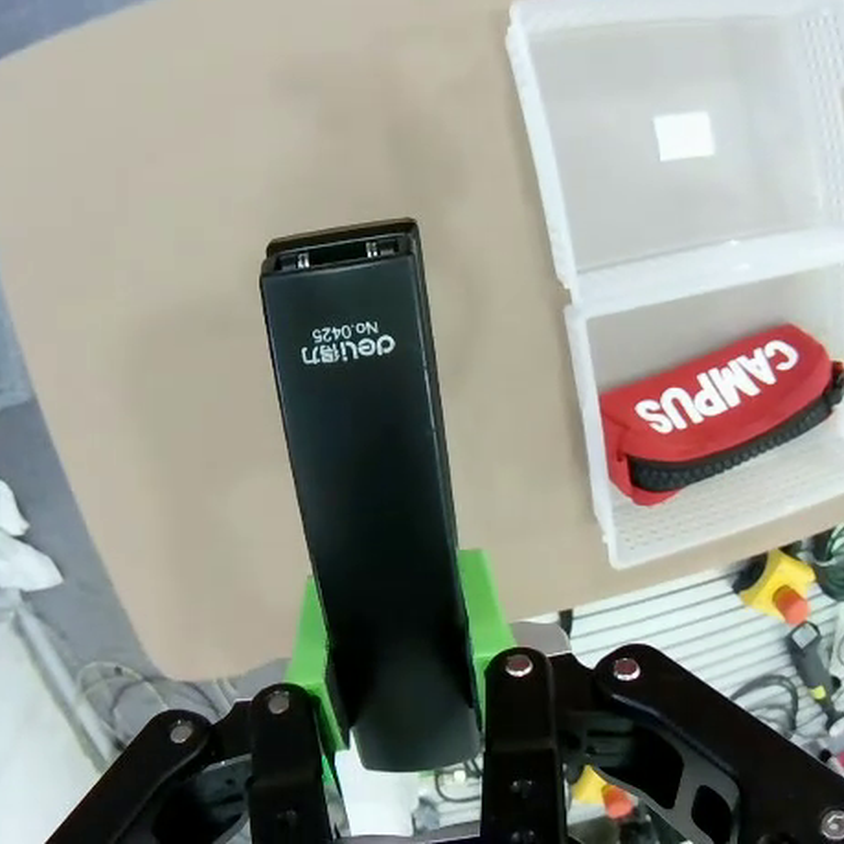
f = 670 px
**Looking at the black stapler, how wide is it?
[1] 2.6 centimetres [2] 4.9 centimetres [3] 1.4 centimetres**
1

